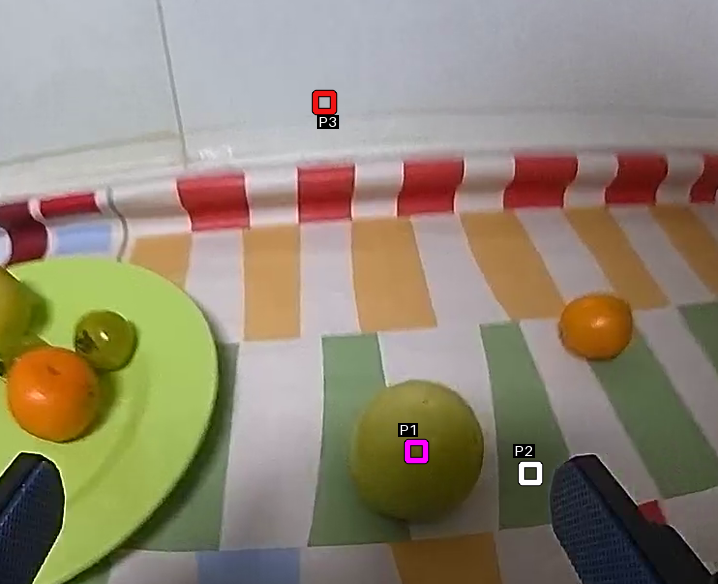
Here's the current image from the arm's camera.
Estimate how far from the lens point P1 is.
Approx. 7.5 inches
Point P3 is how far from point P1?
Approx. 9.4 inches
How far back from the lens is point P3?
Approx. 13.9 inches
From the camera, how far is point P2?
Approx. 8.7 inches
